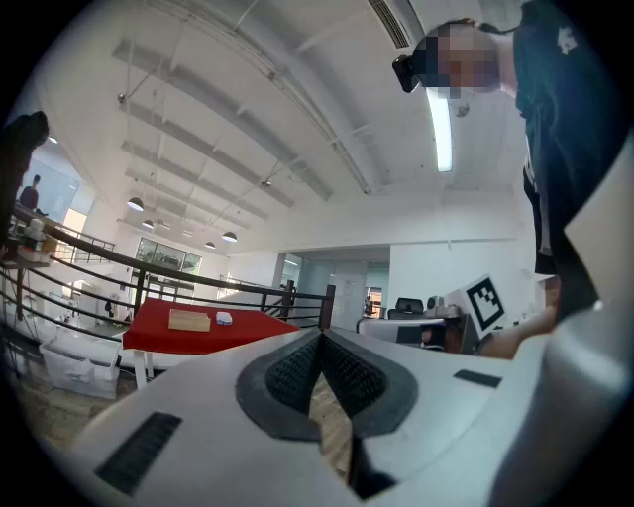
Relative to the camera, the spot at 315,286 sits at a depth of 5.84m.
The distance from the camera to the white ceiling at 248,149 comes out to 2.92m.
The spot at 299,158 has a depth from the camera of 2.63m.
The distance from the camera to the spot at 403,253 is 2.59m.
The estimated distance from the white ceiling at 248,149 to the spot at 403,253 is 4.13m.
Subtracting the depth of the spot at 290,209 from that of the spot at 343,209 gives -1.39m.
